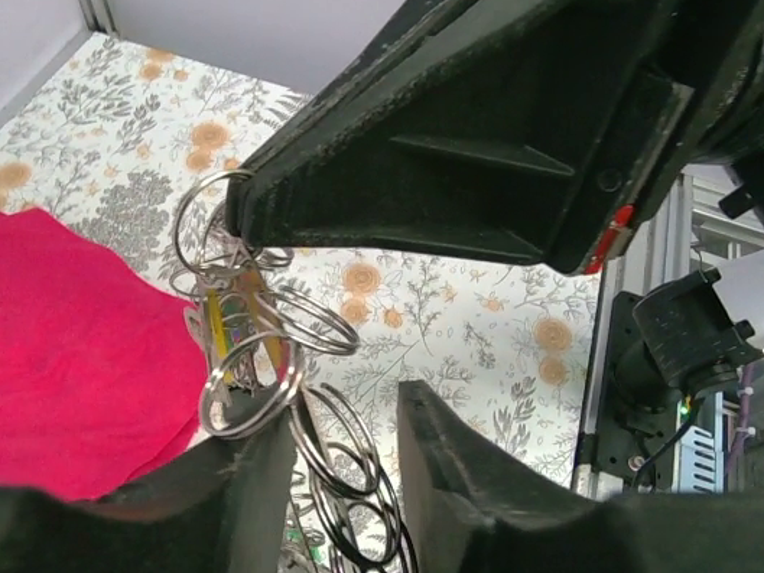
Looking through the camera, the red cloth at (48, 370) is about 49.0 centimeters away.
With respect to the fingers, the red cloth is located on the left.
